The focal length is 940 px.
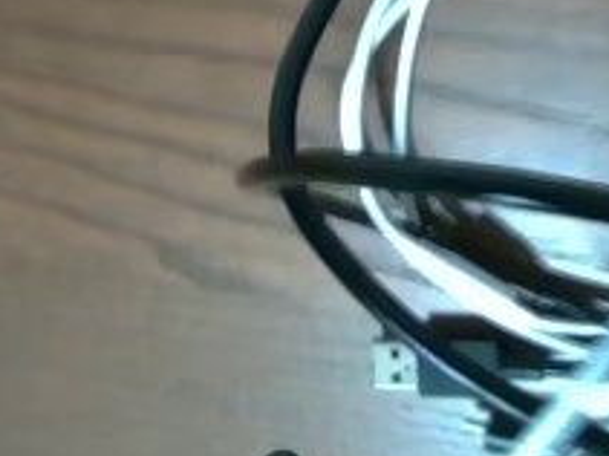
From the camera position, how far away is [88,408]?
300 millimetres

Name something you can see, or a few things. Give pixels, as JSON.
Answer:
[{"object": "black cable", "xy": [301, 41]}]

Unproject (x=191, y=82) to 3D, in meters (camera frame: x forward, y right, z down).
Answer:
(0.232, -0.025, -0.035)

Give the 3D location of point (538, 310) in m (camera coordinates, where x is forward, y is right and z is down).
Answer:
(0.212, 0.054, 0.019)

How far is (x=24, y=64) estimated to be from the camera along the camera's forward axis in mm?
253

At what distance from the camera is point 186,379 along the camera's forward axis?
10.84 inches

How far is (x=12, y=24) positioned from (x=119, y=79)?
0.03m

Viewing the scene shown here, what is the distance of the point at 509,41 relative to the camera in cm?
19.0

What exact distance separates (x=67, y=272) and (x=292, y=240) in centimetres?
7.3

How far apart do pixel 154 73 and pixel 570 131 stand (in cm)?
10.2

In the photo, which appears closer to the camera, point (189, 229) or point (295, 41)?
point (295, 41)

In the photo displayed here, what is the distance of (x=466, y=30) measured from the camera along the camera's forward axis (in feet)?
0.64

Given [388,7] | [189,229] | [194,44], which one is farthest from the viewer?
[189,229]

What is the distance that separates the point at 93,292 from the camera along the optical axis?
277 mm

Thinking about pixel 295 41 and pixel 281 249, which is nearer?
pixel 295 41

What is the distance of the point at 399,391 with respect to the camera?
0.24 m

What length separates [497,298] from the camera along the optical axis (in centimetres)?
21.2
